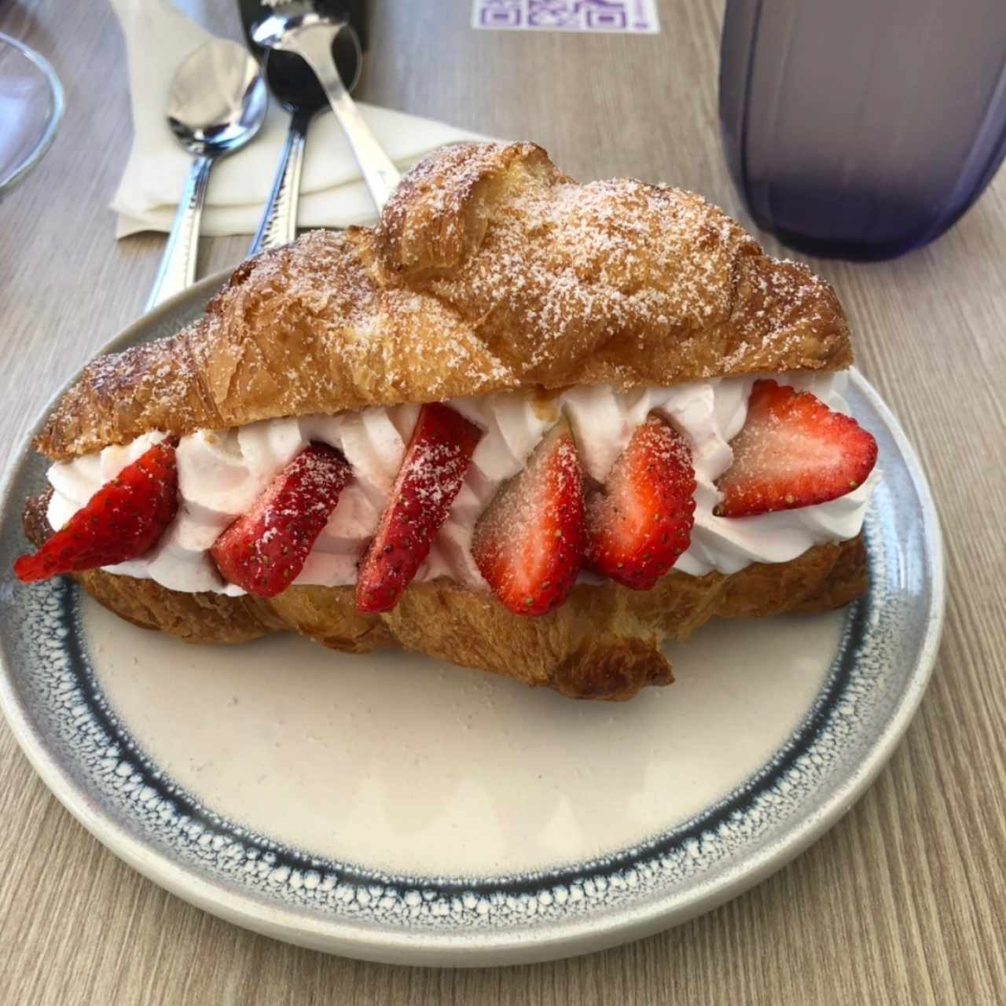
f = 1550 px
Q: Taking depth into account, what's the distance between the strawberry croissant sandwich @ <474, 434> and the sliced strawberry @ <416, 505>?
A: About 0.021 m.
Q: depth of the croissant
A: Depth: 0.296 m.
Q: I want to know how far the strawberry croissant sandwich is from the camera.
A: Around 0.305 m.
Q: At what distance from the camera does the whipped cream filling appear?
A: Maybe 0.305 m.
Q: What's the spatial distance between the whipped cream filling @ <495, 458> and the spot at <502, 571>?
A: Estimated: 0.023 m.
